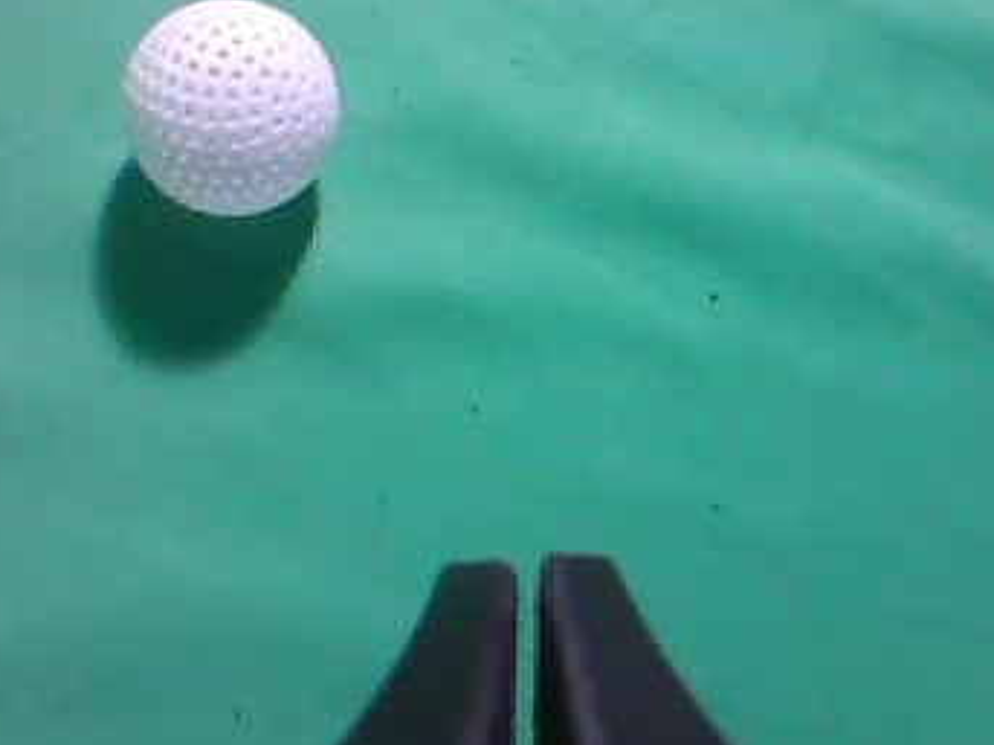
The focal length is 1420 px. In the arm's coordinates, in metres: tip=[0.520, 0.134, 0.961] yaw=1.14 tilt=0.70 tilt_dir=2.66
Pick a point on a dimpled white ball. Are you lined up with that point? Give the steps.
Dimpled white ball: at (230, 82)
Where the gripper would land if it went straight down: (488, 730)
Error right in the picture ≈ -0.048 m
Error up in the picture ≈ 0.106 m
Picture right, in the arm's axes = (cos(yaw), sin(yaw)) = (cos(1.14), sin(1.14)) = (0.418, 0.909)
Picture up, in the arm's axes = (-sin(yaw), cos(yaw)) = (-0.909, 0.418)
Move = error right × picture right + error up × picture up = -0.048 × (0.418, 0.909) + 0.106 × (-0.909, 0.418) = (-0.116, 0.001) m
Goal = tip + move = (0.520, 0.134) + (-0.116, 0.001) = (0.404, 0.135) m
Length of the move = √((-0.116)² + 0.001²) = 0.116 m
Lined up (within 0.02 m)? 0.116 ≥ 0.02, so no
